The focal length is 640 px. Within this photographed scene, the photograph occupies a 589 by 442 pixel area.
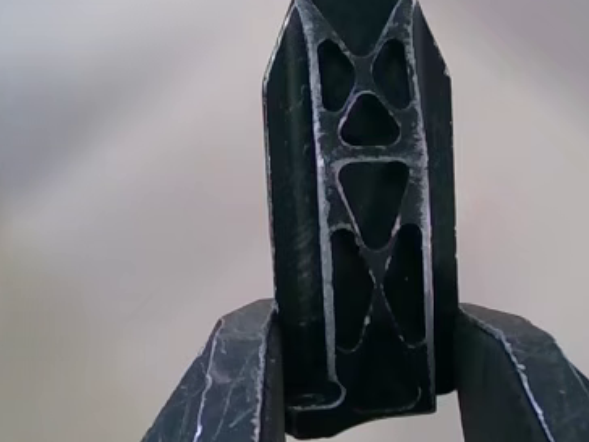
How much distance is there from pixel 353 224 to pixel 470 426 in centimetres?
3.1

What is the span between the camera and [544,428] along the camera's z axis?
2.50 inches

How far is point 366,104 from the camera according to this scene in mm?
88

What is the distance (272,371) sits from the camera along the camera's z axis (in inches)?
2.90

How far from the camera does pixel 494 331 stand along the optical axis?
0.078m

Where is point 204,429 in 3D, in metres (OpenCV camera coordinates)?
(-0.009, 0.022, 0.066)

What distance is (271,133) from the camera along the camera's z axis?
0.092 m

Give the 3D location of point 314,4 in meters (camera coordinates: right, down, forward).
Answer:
(0.003, -0.031, 0.090)

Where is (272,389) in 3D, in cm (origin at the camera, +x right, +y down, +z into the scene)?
(-0.2, 1.9, 7.1)

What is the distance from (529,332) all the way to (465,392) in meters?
0.013

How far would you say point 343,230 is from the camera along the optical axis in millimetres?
86

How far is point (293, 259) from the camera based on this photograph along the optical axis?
3.43 inches

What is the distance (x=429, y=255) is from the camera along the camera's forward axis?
8.7cm

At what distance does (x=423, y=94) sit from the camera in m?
0.090
